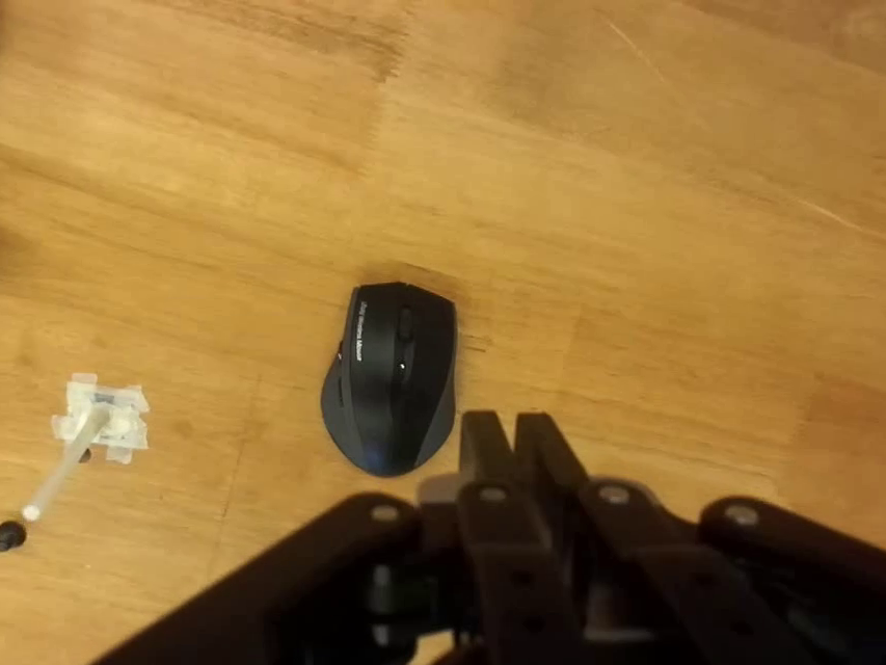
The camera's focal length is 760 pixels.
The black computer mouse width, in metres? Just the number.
0.067
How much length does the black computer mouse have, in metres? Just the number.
0.101
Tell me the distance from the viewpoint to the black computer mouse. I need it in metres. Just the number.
0.377
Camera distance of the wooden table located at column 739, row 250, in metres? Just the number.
0.409
